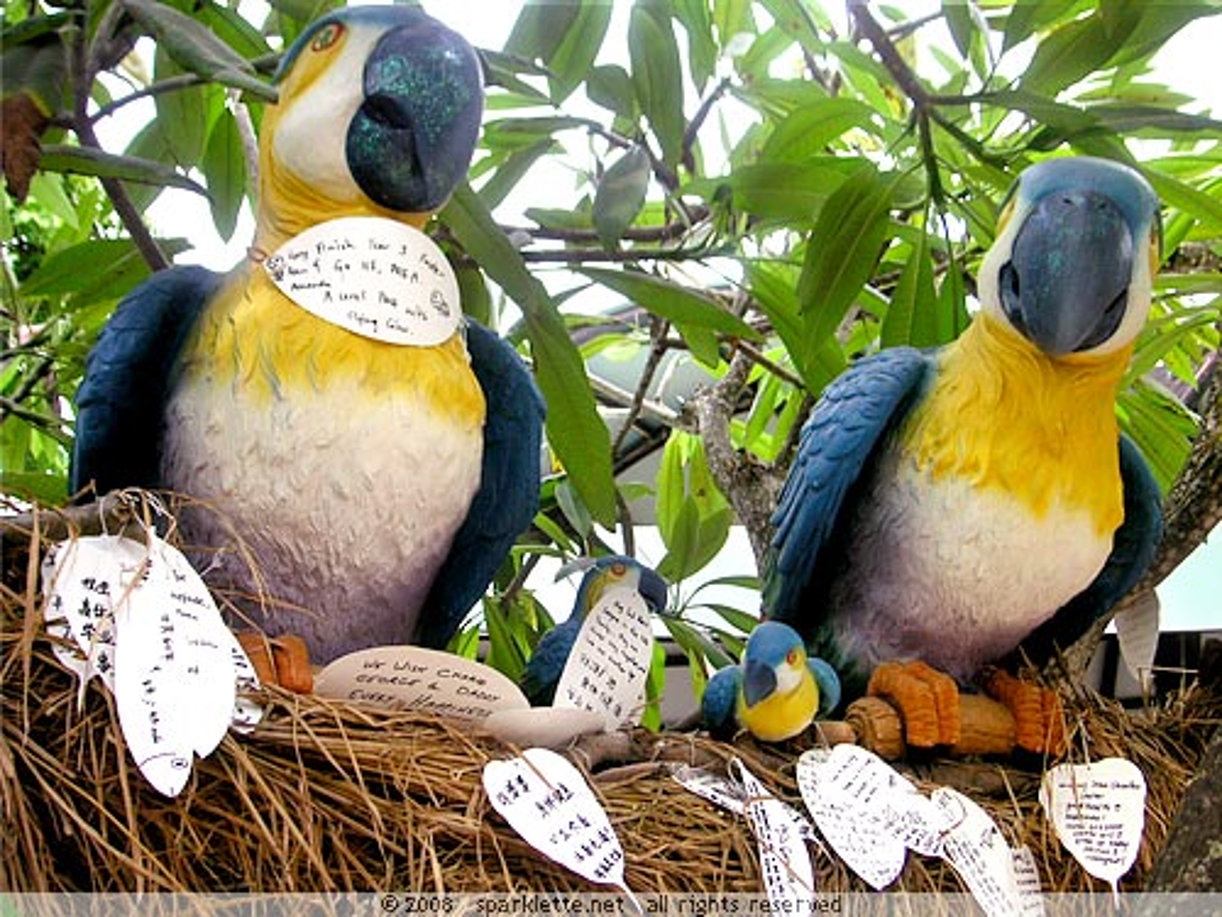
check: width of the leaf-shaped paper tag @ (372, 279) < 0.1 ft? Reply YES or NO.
NO.

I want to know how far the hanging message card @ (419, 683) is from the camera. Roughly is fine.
4 ft.

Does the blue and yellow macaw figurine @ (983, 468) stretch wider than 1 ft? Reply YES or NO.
NO.

